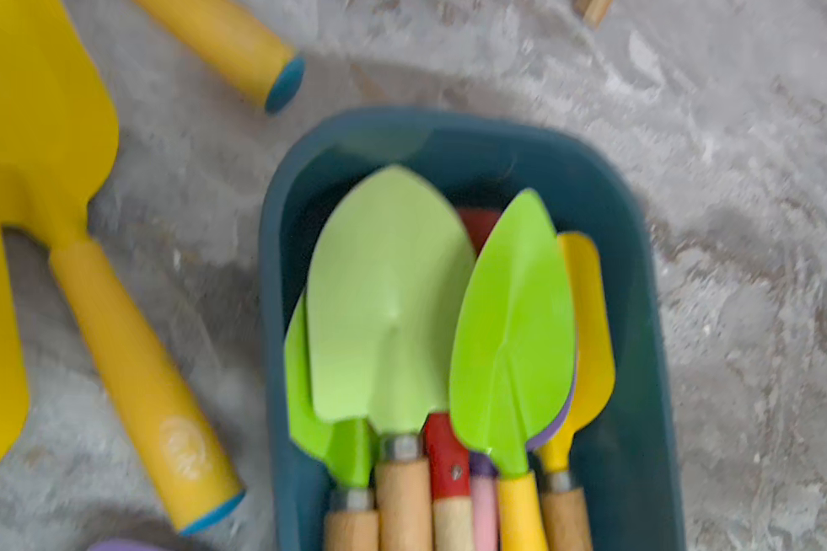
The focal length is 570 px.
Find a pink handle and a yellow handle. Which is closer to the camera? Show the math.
Pink handle: at (483, 486), depth ≈ 24.5 cm
Yellow handle: at (169, 430), depth ≈ 18.6 cm
Compare the depths: 18.6 < 24.5
Answer: yellow handle
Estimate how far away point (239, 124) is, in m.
0.232
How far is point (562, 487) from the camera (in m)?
0.259
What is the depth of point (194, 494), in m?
0.184
